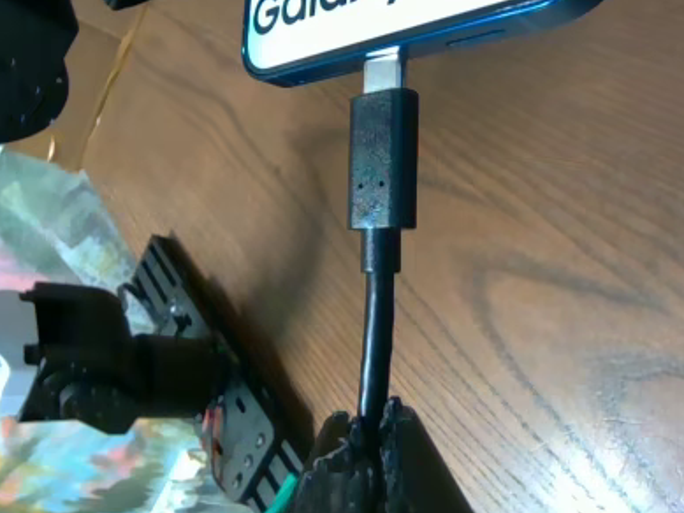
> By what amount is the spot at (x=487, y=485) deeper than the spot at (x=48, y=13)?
9.5 cm
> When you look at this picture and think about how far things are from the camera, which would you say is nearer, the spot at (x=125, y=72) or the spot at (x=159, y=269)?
the spot at (x=159, y=269)
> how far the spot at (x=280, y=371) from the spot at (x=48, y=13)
29.8 cm
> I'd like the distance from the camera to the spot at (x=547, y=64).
32.5 cm
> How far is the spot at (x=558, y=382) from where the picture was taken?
28.7 cm
